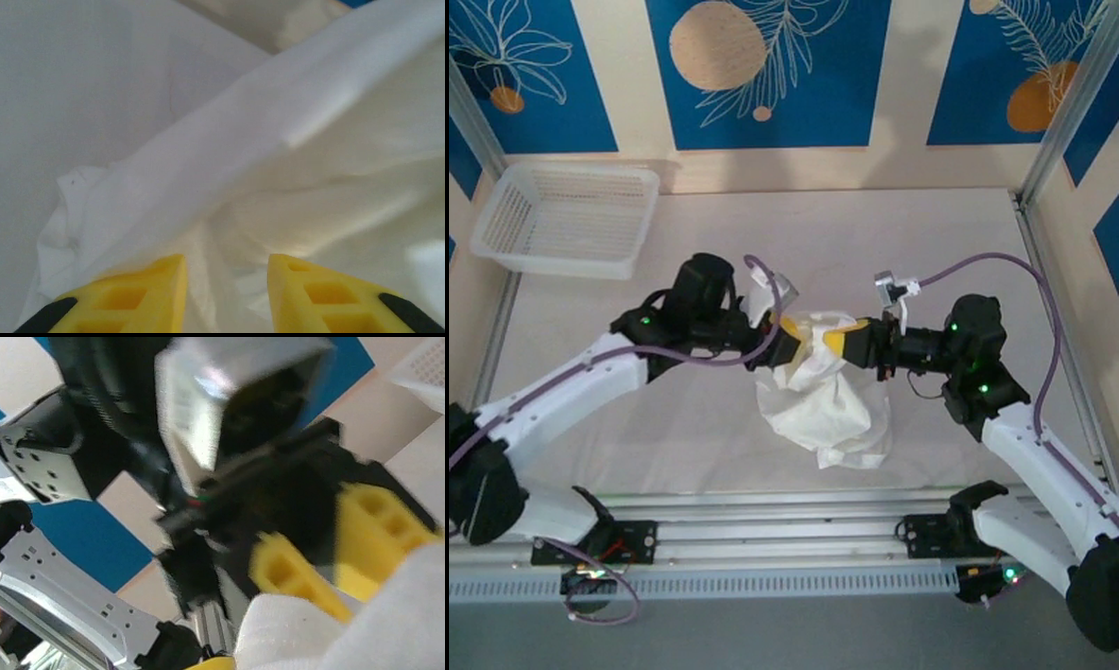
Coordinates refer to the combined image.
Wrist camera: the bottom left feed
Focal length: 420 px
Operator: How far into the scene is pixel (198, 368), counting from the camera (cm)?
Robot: The camera is 12.3 centimeters from pixel (198, 368).
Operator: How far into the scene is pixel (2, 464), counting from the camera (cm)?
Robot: The camera is 27.7 centimeters from pixel (2, 464).
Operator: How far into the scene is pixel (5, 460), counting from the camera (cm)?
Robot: The camera is 27.2 centimeters from pixel (5, 460).
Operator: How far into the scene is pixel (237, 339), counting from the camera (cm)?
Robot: The camera is 11.8 centimeters from pixel (237, 339).
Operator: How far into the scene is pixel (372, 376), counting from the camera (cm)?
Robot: The camera is 75.3 centimeters from pixel (372, 376).
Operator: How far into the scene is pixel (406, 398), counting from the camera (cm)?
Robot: The camera is 77.0 centimeters from pixel (406, 398).
